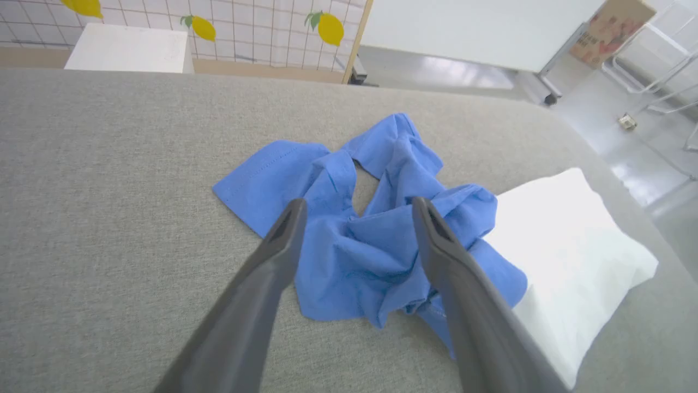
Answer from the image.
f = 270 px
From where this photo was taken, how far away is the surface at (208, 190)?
21.6 centimeters.
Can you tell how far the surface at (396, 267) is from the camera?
19.1 centimeters.
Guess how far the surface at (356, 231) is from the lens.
21.1 centimeters.
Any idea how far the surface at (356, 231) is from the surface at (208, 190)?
12.3 centimeters.
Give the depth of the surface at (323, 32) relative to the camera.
74.5 centimeters.
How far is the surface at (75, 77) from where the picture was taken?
24.6 centimeters.
